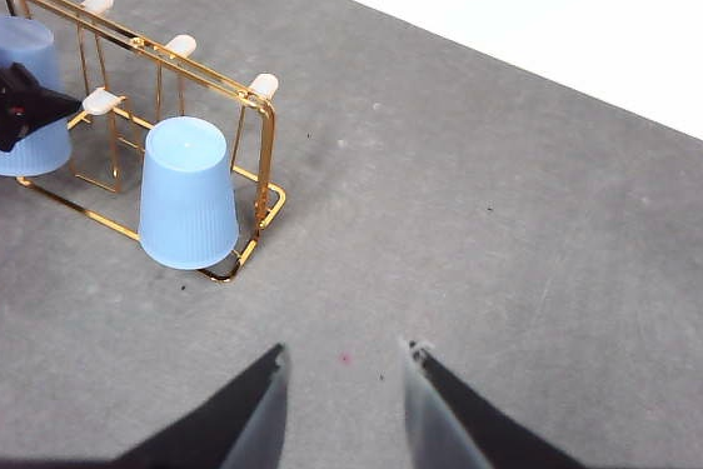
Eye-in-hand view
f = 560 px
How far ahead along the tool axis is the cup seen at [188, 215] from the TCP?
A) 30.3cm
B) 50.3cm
A
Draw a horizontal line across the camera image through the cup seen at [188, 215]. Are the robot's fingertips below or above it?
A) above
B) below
B
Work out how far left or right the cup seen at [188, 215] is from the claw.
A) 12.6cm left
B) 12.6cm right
A
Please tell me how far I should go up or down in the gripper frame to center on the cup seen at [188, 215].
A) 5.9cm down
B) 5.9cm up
A
